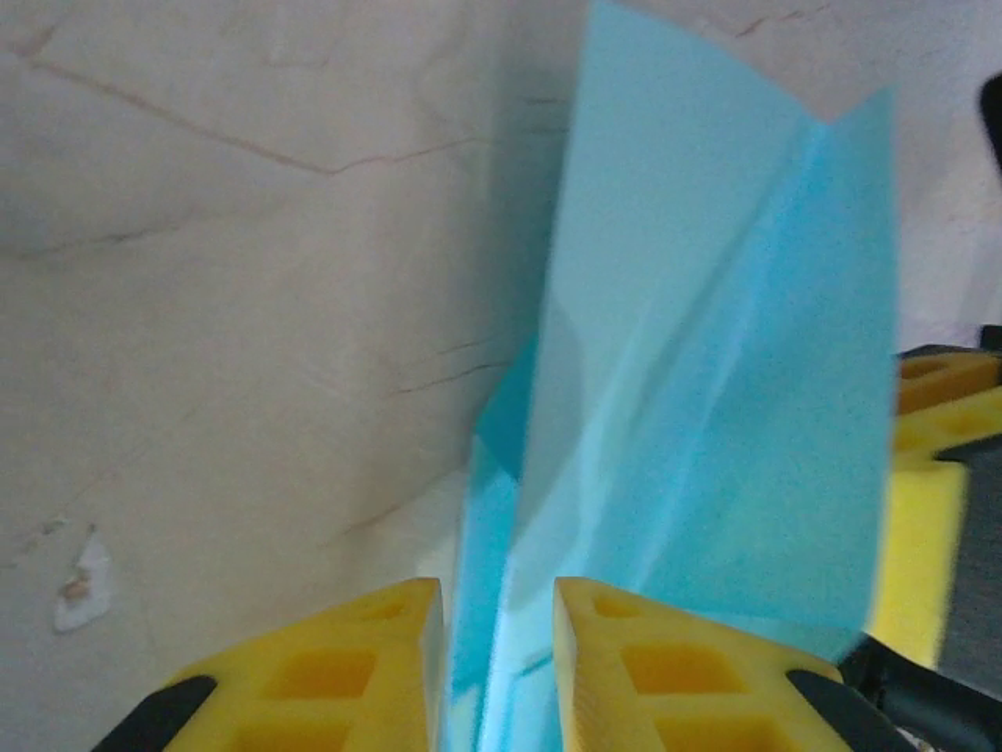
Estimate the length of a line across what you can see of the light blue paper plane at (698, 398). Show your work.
True size ~ 6.7 cm
Edges: (513, 374), (889, 424)
Size in the image = sqrt((889 - 513)**2 + (424 - 374)**2) = 379 px
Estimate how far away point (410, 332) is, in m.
0.09
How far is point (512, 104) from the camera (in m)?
0.09
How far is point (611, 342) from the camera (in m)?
0.11
